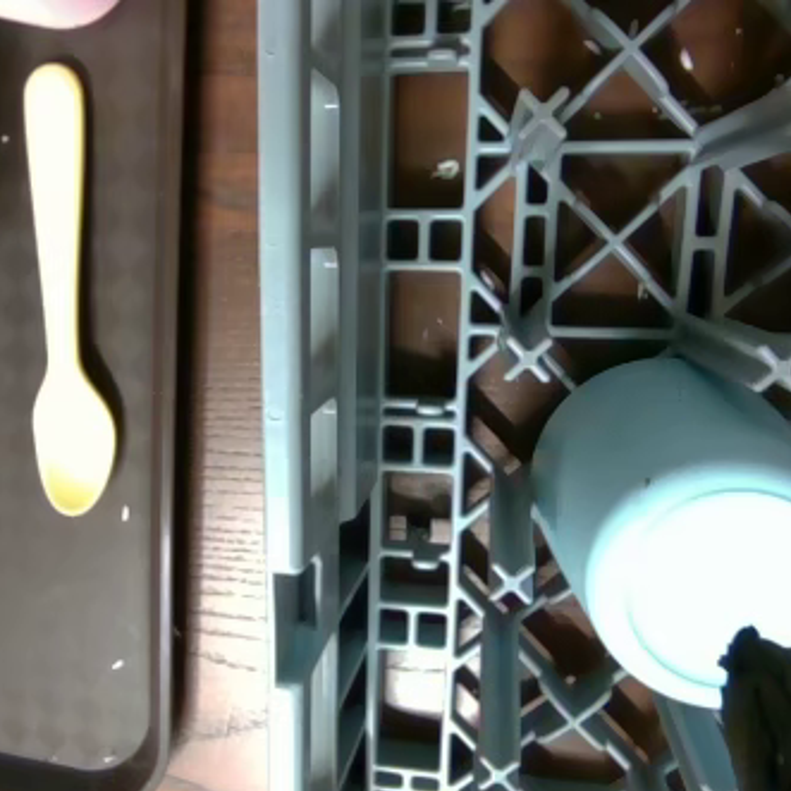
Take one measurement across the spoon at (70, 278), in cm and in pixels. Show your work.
True size ≈ 16.1 cm
Edge pixels: (64, 65), (77, 514)
Size in the image = sqrt((77 - 64)^2 + (514 - 65)^2) = 449 px
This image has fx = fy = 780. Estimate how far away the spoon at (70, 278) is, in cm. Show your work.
Depth = focal length * true size / size in the image = 780 * 16.1 / 449 = 28.0 cm
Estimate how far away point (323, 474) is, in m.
0.20
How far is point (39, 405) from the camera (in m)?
0.29
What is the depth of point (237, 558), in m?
0.30
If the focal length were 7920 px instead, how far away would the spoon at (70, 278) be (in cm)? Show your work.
Depth = focal length * true size / size in the image = 7920 * 16.1 / 449 = 284.0 cm
